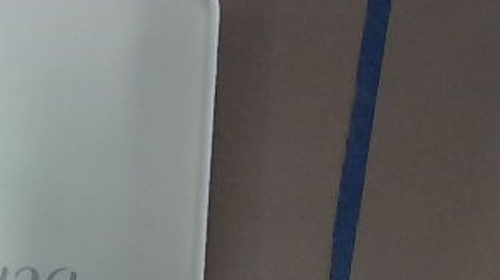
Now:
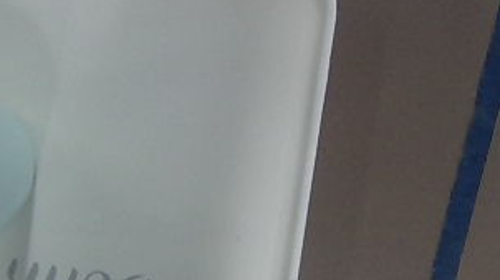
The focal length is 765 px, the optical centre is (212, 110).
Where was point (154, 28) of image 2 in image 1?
[63, 40]
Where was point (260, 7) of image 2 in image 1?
[155, 13]
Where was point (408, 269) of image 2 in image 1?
[309, 242]
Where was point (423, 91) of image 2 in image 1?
[308, 77]
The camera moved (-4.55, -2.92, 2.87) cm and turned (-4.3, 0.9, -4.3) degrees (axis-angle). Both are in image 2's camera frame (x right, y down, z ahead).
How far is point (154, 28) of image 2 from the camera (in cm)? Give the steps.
Match in image 1: (63, 40)
Lens distortion: small
Corrected for the turn = (63, 40) rotated by (4.3, -0.9, 4.3) degrees = (57, -30)
Parallax in x = 57 - 154 = -97 px
Pixels from centre = 57 - 212 = -155 px
Depth = (focal length * move right - pixels from centre * move ahead) / parallax = (765 * (-4.55) - (-155) * 2.87) / (-97) = (-3480.75 - (-444.85)) / (-97) = -3035.9 / (-97) = 31.3 cm
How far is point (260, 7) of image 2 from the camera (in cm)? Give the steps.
Match in image 1: (155, 13)
Lens distortion: small
Corrected for the turn = (155, 13) rotated by (4.3, -0.9, 4.3) degrees = (152, -51)
Parallax in x = 152 - 260 = -108 px
Pixels from centre = 152 - 212 = -60 px
Depth = (focal length * move right - pixels from centre * move ahead) / parallax = (765 * (-4.55) - (-60) * 2.87) / (-108) = (-3480.75 - (-172.2)) / (-108) = -3308.55 / (-108) = 30.6 cm
